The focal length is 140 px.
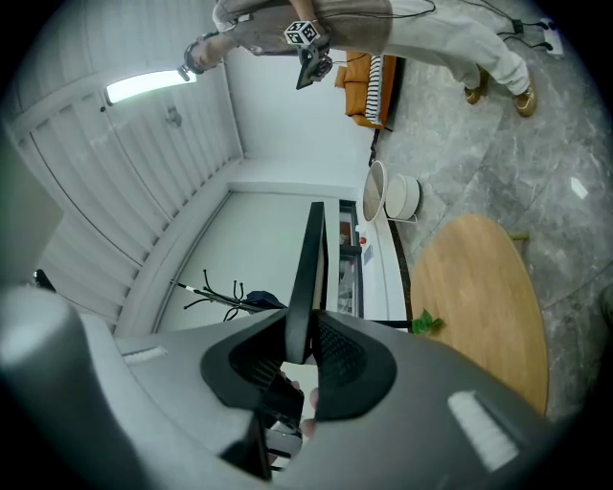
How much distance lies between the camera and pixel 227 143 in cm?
246.5

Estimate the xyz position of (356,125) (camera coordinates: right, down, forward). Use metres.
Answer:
(0.934, -2.025, 2.094)

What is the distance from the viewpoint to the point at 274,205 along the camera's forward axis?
215.8cm

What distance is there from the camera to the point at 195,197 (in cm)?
193.0

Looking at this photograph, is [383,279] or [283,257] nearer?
[383,279]

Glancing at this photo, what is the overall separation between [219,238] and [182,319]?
108.5 centimetres

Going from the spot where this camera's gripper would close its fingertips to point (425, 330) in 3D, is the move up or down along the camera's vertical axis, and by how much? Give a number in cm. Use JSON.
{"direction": "down", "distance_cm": 29.1}

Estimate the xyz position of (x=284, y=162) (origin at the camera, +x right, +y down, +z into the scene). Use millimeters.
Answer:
(-357, -1528, 2618)

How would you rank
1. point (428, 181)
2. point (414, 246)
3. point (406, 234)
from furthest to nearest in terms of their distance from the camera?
point (406, 234), point (414, 246), point (428, 181)

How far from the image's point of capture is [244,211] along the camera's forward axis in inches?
82.81

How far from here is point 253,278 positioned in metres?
1.482

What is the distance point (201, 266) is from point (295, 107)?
287.8cm

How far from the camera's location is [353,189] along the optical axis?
2070 millimetres

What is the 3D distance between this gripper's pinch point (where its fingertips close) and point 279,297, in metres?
1.365

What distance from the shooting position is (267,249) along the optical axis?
5.530 ft

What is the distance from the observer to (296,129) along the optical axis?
2.320 metres

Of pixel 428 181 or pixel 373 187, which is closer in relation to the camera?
pixel 428 181

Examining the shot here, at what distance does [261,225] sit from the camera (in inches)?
75.65

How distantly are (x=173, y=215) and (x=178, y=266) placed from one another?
738 millimetres

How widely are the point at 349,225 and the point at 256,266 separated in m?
1.733

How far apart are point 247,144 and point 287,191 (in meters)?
1.577

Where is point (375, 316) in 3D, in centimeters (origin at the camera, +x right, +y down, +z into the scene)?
(59.3, 61.5, 105.1)

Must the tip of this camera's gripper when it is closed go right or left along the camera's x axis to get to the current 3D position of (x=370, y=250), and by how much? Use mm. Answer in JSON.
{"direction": "right", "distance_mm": 695}

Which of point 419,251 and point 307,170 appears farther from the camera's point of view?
point 307,170

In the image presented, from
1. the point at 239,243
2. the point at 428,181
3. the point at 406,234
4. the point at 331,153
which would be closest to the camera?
the point at 428,181

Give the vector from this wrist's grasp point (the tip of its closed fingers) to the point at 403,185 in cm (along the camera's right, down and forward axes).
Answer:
(92.1, -56.5, 103.0)

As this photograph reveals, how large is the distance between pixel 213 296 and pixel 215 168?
99.19 inches
